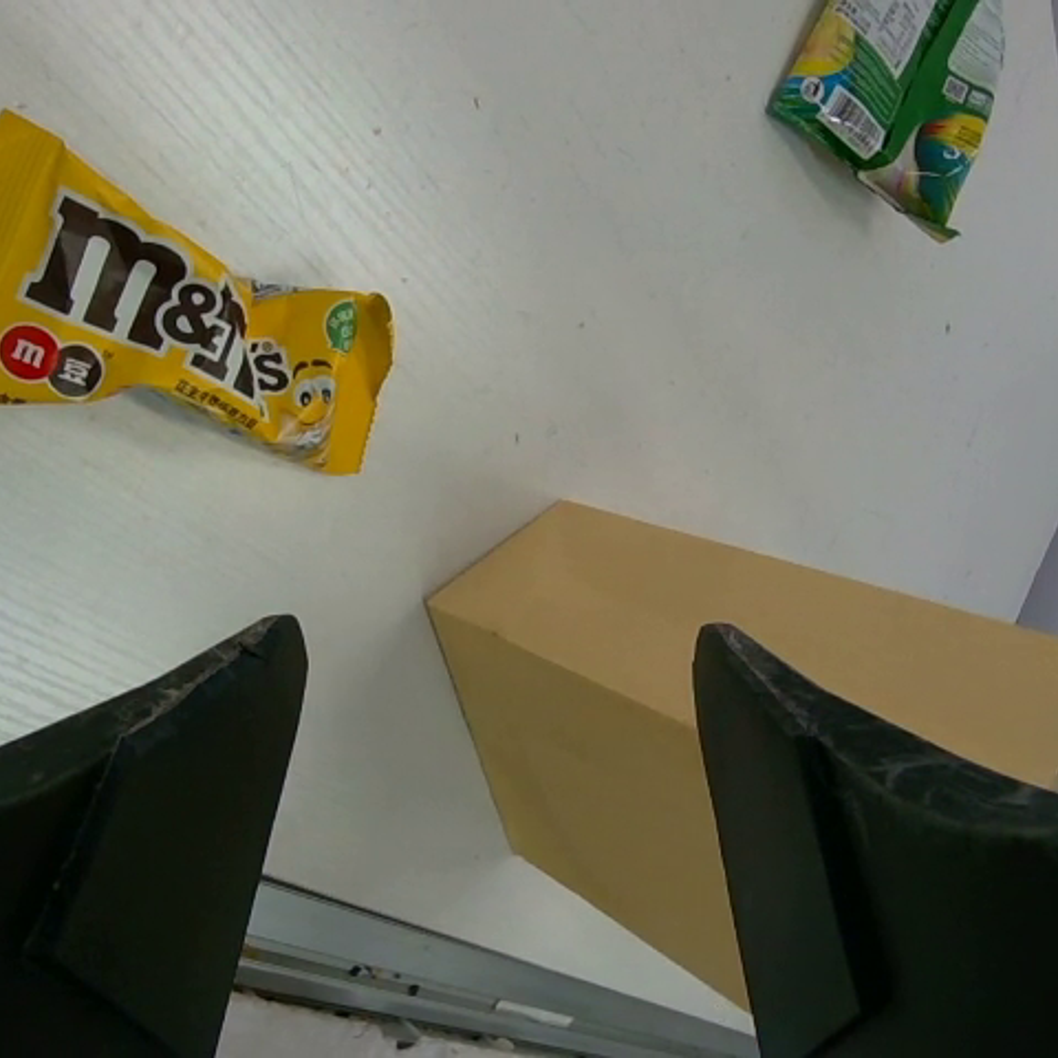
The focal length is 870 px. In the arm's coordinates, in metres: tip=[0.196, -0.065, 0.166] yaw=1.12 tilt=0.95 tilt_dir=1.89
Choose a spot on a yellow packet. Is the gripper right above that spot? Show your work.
Yellow packet: at (60, 296)
Where the gripper would land: (146, 491)
Error right in the picture ≈ -0.026 m
Error up in the picture ≈ 0.056 m
Picture right, in the arm's axes = (cos(yaw), sin(yaw)) = (cos(1.12), sin(1.12)) = (0.436, 0.900)
Picture up, in the arm's axes = (-sin(yaw), cos(yaw)) = (-0.900, 0.436)
Move = error right × picture right + error up × picture up = -0.026 × (0.436, 0.900) + 0.056 × (-0.900, 0.436) = (-0.062, 0.001) m
New position = tip + move = (0.196, -0.065) + (-0.062, 0.001) = (0.134, -0.064) m
Length of the move = √((-0.062)² + 0.001²) = 0.062 m
Lined up (within 0.02 m)? 0.062 ≥ 0.02, so no
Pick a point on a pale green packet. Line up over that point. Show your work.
Pale green packet: at (891, 82)
Where the gripper would land: (146, 491)
Error right in the picture ≈ 0.359 m
Error up in the picture ≈ 0.155 m
Picture right, in the arm's axes = (cos(yaw), sin(yaw)) = (cos(1.12), sin(1.12)) = (0.436, 0.900)
Picture up, in the arm's axes = (-sin(yaw), cos(yaw)) = (-0.900, 0.436)
Move = error right × picture right + error up × picture up = 0.359 × (0.436, 0.900) + 0.155 × (-0.900, 0.436) = (0.017, 0.391) m
New position = tip + move = (0.196, -0.065) + (0.017, 0.391) = (0.213, 0.326) m
Length of the move = √(0.017² + 0.391²) = 0.391 m
Already lined up (within 0.02 m)? 0.391 ≥ 0.02, so no
